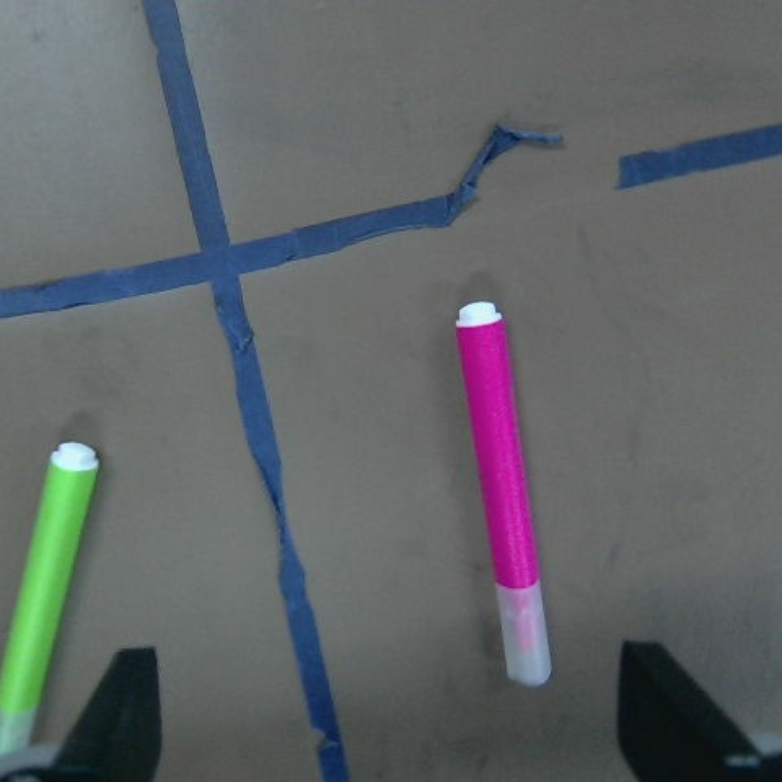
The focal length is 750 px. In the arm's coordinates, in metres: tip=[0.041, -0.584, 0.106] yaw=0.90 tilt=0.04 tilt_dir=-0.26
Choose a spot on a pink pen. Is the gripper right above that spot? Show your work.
Pink pen: pixel (479, 326)
Going straight down, the gripper lands at: (359, 517)
Offset right in the picture ≈ 0.038 m
Offset up in the picture ≈ 0.067 m
Picture right, in the arm's axes = (cos(yaw), sin(yaw)) = (cos(0.90), sin(0.90)) = (0.622, 0.783)
Picture up, in the arm's axes = (-sin(yaw), cos(yaw)) = (-0.783, 0.622)
Move = offset right × picture right + offset up × picture up = 0.038 × (0.622, 0.783) + 0.067 × (-0.783, 0.622) = (-0.029, 0.071) m
Goal = tip + move = (0.041, -0.584) + (-0.029, 0.071) = (0.012, -0.513) m
Length of the move = √((-0.029)² + 0.071²) = 0.077 m
Lined up (within 0.02 m)? 0.077 ≥ 0.02, so no
